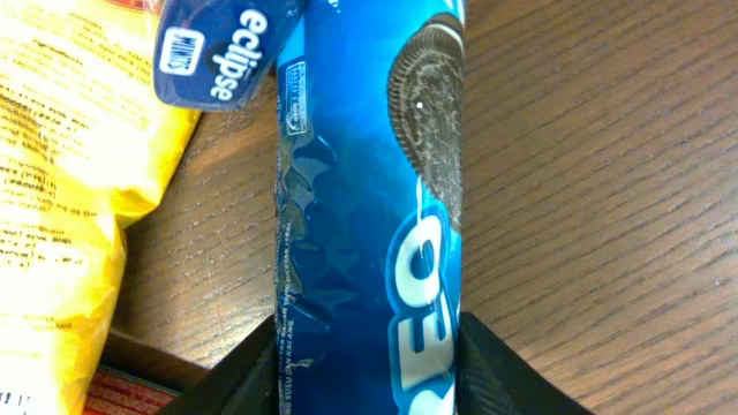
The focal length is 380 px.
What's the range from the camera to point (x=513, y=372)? around 6.7cm
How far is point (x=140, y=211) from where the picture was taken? around 9.7cm
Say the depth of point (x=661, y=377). around 10.7cm
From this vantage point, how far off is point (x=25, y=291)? around 8.1cm
